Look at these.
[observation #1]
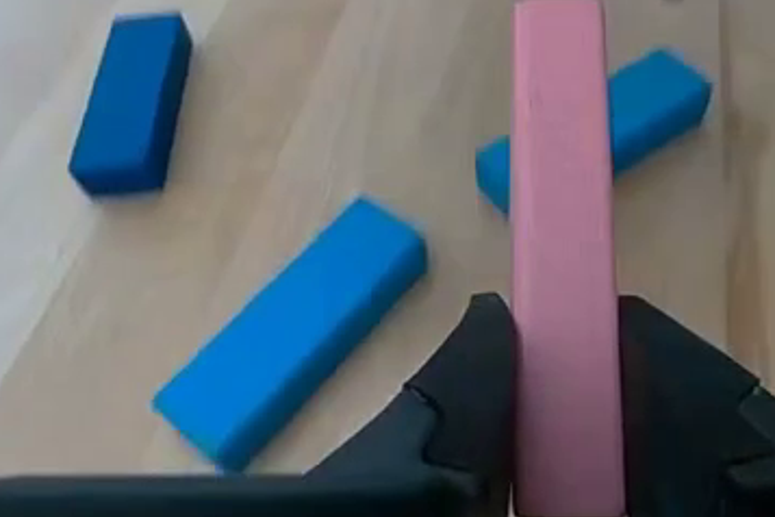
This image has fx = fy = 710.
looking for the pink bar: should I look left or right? right
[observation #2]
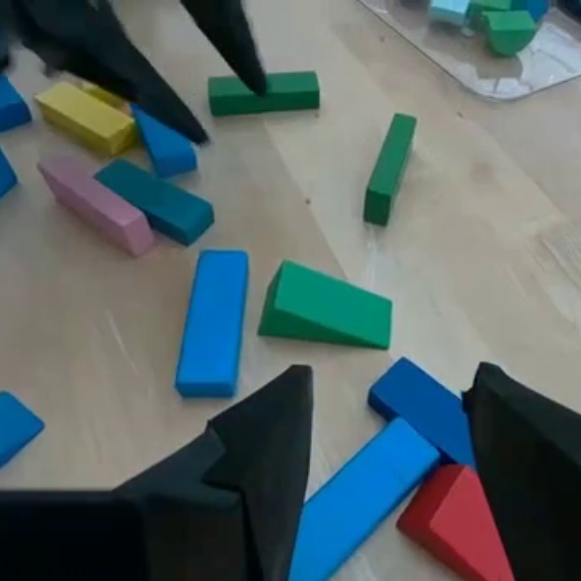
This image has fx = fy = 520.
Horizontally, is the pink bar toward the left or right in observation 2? left
